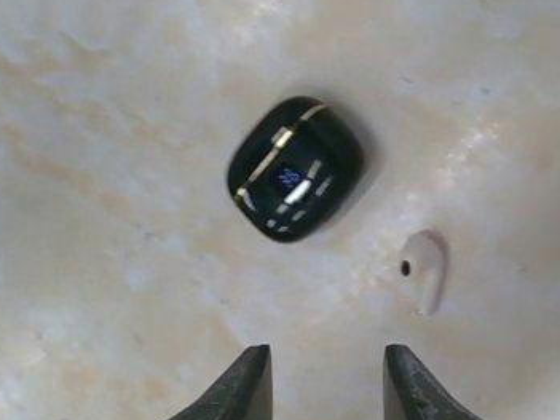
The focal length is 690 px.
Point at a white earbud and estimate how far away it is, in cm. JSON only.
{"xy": [423, 253], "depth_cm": 26.6}
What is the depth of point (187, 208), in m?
0.303
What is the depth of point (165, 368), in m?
0.323
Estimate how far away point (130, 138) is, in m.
0.307
